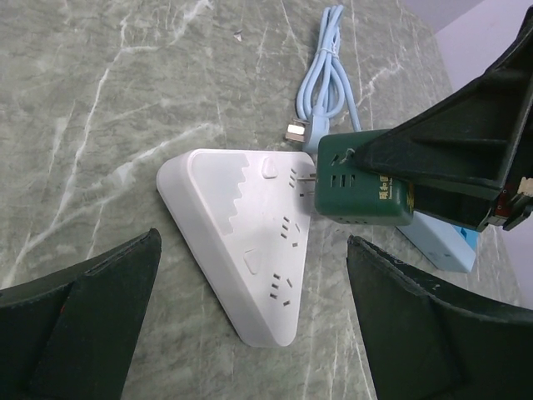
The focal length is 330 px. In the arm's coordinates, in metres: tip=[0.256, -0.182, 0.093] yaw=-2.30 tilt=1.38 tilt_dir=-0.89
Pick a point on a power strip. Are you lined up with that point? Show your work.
Power strip: pixel (239, 204)
Spot straight below the gripper: (175, 270)
Offset right in the picture ≈ 0.015 m
Offset up in the picture ≈ 0.035 m
Picture right, in the arm's axes = (cos(yaw), sin(yaw)) = (cos(-2.30), sin(-2.30)) = (-0.666, -0.746)
Picture up, in the arm's axes = (-sin(yaw), cos(yaw)) = (0.746, -0.666)
Move = offset right × picture right + offset up × picture up = 0.015 × (-0.666, -0.746) + 0.035 × (0.746, -0.666) = (0.016, -0.035) m
Goal = tip + move = (0.256, -0.182) + (0.016, -0.035) = (0.272, -0.217) m
Distance to move = √(0.016² + (-0.035)²) = 0.038 m
Lined up (within 0.02 m)? 0.038 ≥ 0.02, so no
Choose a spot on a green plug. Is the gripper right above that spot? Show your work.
Green plug: pixel (352, 195)
Spot straight below the gripper: (175, 270)
Offset right in the picture ≈ 0.071 m
Offset up in the picture ≈ 0.043 m
Picture right, in the arm's axes = (cos(yaw), sin(yaw)) = (cos(-2.30), sin(-2.30)) = (-0.666, -0.746)
Picture up, in the arm's axes = (-sin(yaw), cos(yaw)) = (0.746, -0.666)
Move = offset right × picture right + offset up × picture up = 0.071 × (-0.666, -0.746) + 0.043 × (0.746, -0.666) = (-0.015, -0.082) m
Goal = tip + move = (0.256, -0.182) + (-0.015, -0.082) = (0.241, -0.264) m
Distance to move = √((-0.015)² + (-0.082)²) = 0.083 m
Lined up (within 0.02 m)? 0.083 ≥ 0.02, so no
